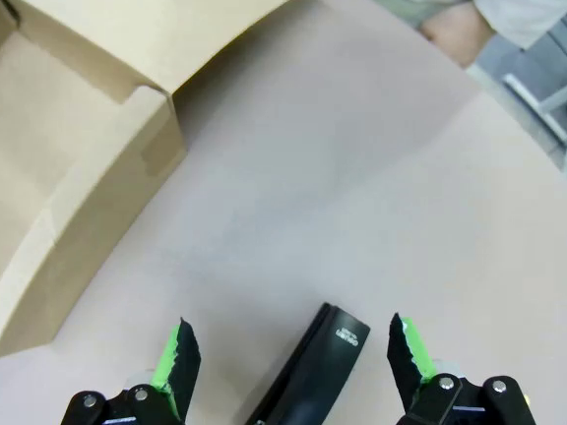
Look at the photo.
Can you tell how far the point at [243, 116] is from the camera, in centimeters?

That's 27.2 centimeters.

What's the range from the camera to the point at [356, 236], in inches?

The camera is 10.4 inches from the point at [356, 236].

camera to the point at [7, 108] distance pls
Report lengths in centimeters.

Close to 24.5 centimeters.

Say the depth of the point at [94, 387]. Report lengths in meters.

0.218 meters.

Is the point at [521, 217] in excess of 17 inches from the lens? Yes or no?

No.

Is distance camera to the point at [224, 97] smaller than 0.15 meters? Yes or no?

No.

